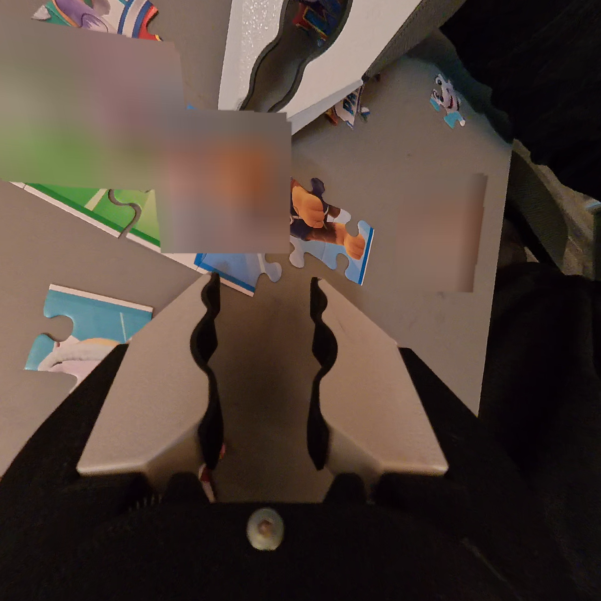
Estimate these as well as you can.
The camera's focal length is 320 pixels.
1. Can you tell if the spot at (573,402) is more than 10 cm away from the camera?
yes
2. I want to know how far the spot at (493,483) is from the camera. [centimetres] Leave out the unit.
6.3
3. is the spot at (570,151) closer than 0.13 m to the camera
no
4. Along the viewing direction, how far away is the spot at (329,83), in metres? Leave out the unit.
0.145
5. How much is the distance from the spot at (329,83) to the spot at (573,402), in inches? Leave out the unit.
10.4
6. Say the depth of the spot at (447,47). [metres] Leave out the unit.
0.315
